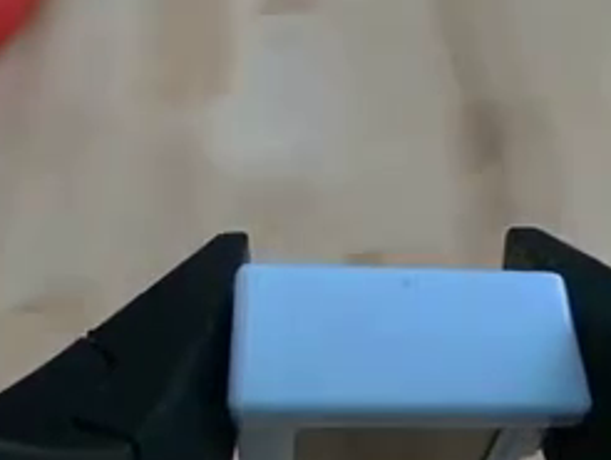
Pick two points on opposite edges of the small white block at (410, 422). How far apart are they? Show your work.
Physical span ≈ 3.5 cm
Edge pixels: (234, 422), (572, 422)
Apparent span = 572 - 234 = 338 px
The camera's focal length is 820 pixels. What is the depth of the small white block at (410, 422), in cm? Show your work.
Distance from the camera = focal length * physical span / apparent span = 820 * 3.5 / 338 = 8.5 cm
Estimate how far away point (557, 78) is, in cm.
33.7
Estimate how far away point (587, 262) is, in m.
0.093
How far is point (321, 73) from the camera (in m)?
0.350
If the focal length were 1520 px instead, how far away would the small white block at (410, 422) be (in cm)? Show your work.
Distance from the camera = focal length * physical span / apparent span = 1520 * 3.5 / 338 = 15.7 cm
